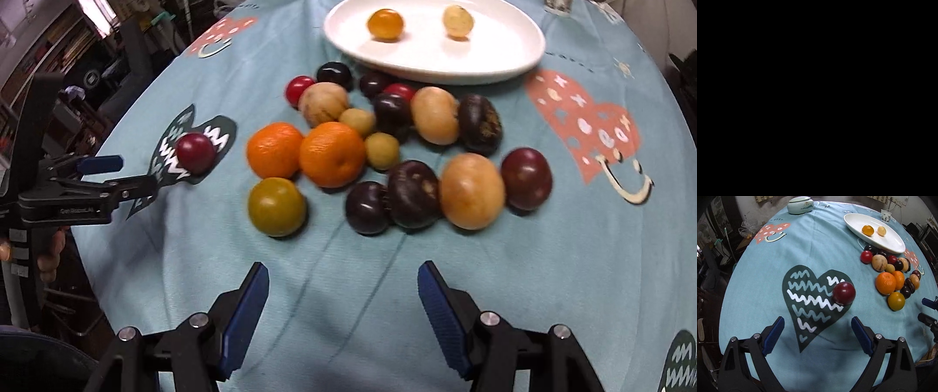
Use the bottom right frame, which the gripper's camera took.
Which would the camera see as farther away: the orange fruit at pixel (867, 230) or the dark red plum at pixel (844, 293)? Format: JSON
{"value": "orange fruit"}

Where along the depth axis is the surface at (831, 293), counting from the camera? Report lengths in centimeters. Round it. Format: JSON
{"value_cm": 16}

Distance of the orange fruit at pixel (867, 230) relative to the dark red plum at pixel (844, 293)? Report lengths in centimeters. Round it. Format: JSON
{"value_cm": 24}

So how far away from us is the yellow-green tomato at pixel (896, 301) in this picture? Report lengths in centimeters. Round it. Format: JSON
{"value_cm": 13}

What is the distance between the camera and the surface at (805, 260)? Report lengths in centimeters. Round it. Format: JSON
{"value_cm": 19}

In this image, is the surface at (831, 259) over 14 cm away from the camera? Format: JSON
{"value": true}

